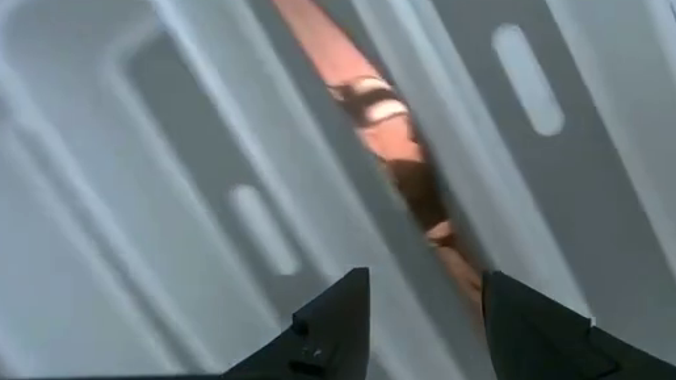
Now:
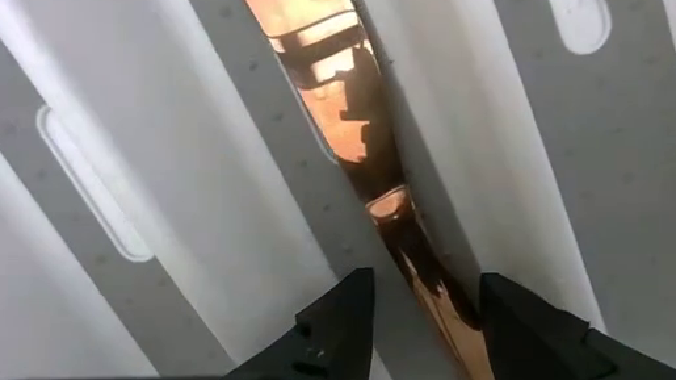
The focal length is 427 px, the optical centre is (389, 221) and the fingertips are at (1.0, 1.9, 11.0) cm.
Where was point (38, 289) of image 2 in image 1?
[230, 296]
